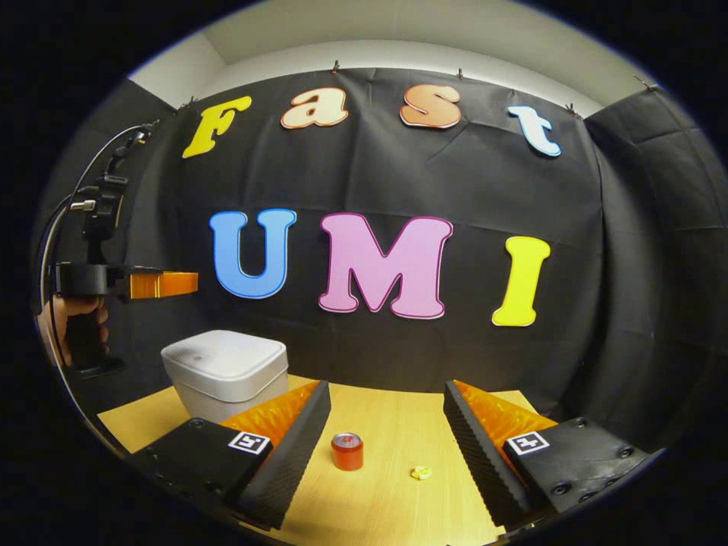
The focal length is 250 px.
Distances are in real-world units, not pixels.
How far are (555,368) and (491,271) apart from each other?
516 millimetres

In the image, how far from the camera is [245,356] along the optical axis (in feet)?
1.179

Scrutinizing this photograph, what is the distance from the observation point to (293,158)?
0.622 meters

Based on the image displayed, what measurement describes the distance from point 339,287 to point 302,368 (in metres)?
0.351

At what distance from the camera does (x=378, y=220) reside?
2.023 ft

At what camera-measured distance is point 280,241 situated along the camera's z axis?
0.650 m

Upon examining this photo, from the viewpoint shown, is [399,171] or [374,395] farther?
[374,395]

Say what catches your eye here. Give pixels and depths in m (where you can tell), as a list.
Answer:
- small yellowish crumpled paper (420, 474)
- orange pop can (347, 450): 0.302 m
- white garbage bin (226, 371): 0.289 m
- wooden desktop (392, 425): 0.510 m

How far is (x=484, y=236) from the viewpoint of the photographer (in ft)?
1.932

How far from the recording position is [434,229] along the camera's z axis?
599mm

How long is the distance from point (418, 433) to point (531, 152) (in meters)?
1.001

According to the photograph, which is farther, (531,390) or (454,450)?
(531,390)

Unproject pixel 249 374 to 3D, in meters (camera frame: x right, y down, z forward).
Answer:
(-0.176, 0.172, 0.305)

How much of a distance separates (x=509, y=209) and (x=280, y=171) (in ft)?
2.214

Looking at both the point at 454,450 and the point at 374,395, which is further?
the point at 374,395

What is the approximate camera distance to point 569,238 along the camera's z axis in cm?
55.2

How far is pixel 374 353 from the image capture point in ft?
2.217

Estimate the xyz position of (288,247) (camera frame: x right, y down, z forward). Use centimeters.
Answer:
(-21.3, -8.2, 65.2)
